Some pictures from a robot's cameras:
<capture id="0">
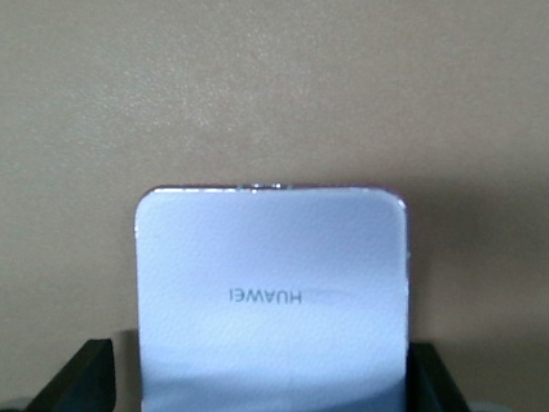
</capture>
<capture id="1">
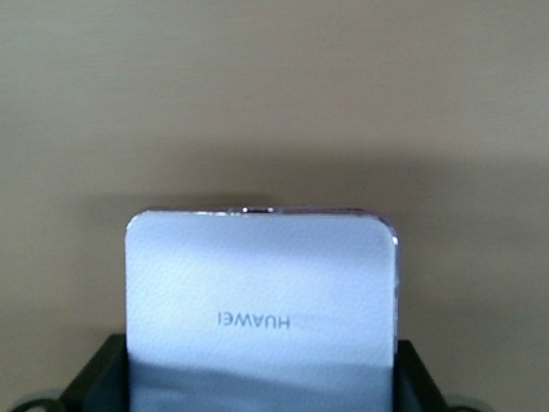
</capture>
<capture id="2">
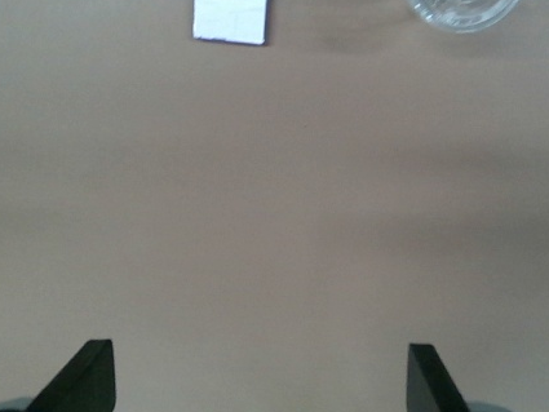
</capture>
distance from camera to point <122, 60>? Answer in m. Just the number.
0.547
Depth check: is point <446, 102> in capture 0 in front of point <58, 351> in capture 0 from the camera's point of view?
yes
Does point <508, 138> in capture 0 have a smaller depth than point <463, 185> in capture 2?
yes
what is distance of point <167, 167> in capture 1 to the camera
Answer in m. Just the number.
0.177
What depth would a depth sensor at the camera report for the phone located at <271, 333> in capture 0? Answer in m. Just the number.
0.136
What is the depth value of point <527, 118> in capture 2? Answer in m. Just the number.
0.535
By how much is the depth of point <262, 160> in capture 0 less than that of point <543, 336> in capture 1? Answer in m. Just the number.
0.043
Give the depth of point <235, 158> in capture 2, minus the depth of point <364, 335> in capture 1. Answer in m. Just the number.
0.442
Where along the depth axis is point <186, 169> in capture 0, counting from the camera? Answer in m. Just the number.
0.154
